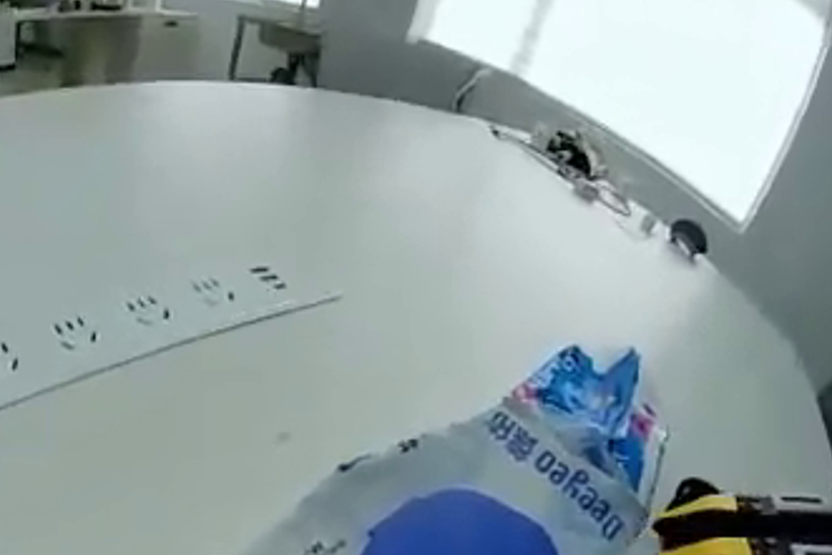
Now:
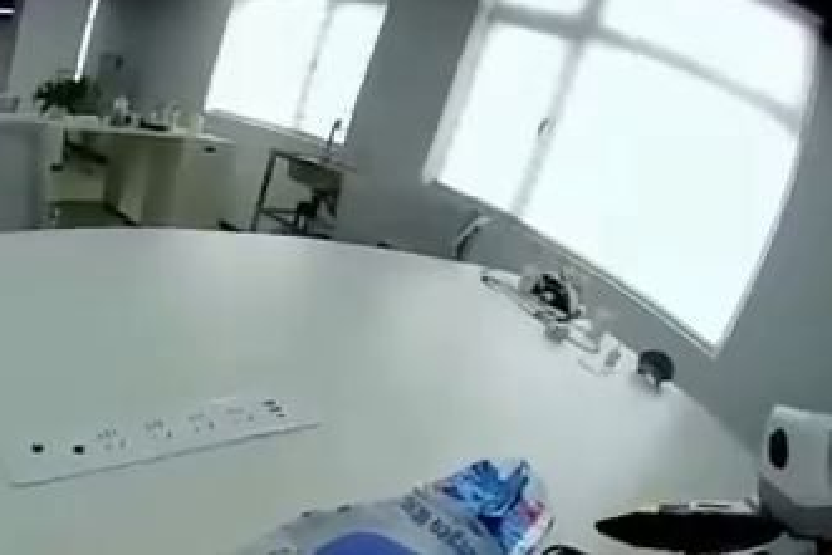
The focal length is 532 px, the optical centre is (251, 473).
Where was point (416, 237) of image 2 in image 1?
[410, 91]
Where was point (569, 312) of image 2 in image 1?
[591, 173]
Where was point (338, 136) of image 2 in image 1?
[311, 0]
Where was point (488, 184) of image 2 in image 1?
[484, 43]
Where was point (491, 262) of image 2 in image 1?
[496, 118]
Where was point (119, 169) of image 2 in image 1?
[76, 59]
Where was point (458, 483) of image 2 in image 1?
[551, 382]
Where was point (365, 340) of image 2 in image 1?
[381, 185]
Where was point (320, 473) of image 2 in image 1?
[352, 377]
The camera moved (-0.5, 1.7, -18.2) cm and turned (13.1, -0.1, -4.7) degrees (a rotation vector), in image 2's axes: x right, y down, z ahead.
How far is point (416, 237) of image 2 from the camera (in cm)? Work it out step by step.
In image 1: (410, 91)
Lens distortion: too large to triangulate
Depth by eye ≈ 157.8 cm
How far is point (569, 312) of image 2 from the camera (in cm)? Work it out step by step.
In image 1: (591, 173)
Lens distortion: too large to triangulate
Depth by eye ≈ 144.6 cm
